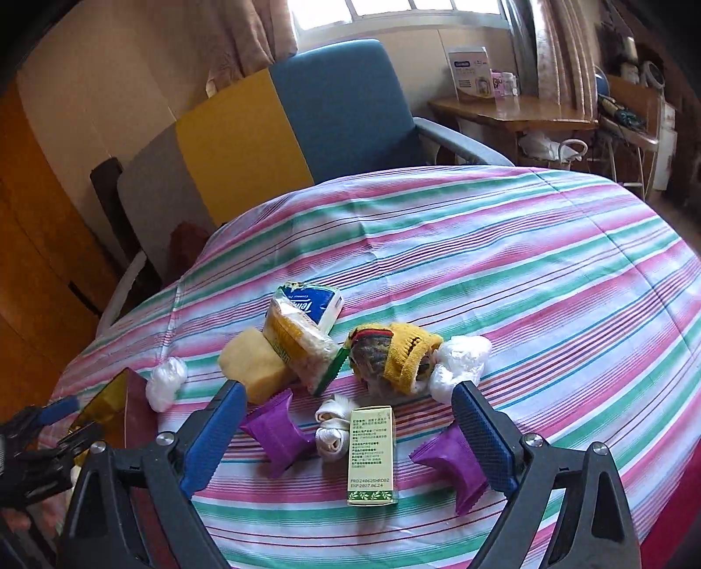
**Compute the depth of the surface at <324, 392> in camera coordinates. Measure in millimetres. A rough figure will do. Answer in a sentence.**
The surface at <324, 392> sits about 237 mm away.

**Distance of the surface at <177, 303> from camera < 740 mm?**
Yes.

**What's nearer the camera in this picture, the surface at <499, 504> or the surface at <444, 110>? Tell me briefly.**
the surface at <499, 504>

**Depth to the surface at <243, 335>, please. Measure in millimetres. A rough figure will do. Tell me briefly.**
About 260 mm.

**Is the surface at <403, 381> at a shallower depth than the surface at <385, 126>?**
Yes.

